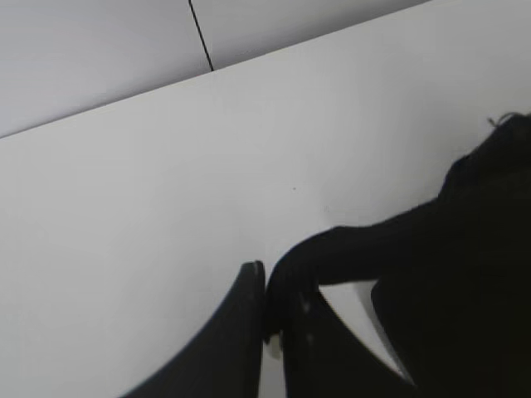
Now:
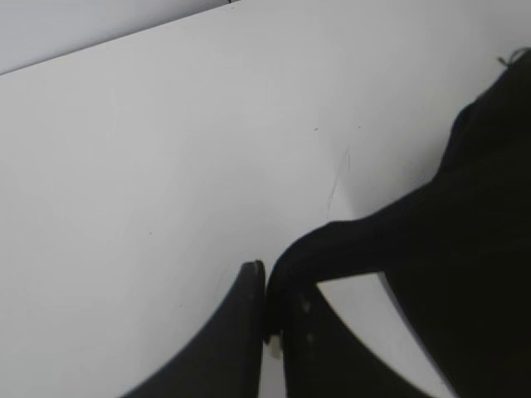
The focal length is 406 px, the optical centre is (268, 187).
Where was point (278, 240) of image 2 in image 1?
hidden
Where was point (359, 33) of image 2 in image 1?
[323, 101]
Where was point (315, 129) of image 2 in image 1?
[284, 192]
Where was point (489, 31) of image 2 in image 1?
[439, 98]
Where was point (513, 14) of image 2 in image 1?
[460, 82]
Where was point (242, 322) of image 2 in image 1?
on the gripper
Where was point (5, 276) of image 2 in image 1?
out of view
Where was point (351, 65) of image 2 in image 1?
[316, 131]
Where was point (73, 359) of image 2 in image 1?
out of view
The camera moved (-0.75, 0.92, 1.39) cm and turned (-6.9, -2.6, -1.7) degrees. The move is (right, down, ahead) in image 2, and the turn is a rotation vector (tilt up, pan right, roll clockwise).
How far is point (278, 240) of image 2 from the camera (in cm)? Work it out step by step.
Match in image 1: hidden, so can't triangulate
Depth ≈ 26.0 cm
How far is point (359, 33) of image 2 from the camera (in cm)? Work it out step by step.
Match in image 1: (323, 101)
Lens distortion: small
Without the rotation = (323, 101) rotated by (6.9, 2.6, 1.7) degrees = (347, 49)
Parallax in y = 49 - 33 = 16 px
Pixels from centre = 49 - 187 = -138 px
Depth = (focal length · move down - pixels from centre · move ahead) / parallax = (406 · 0.92 - (-138) · 1.39) / 16 = (373.52 - (-191.82)) / 16 = 565.34 / 16 = 35.3 cm
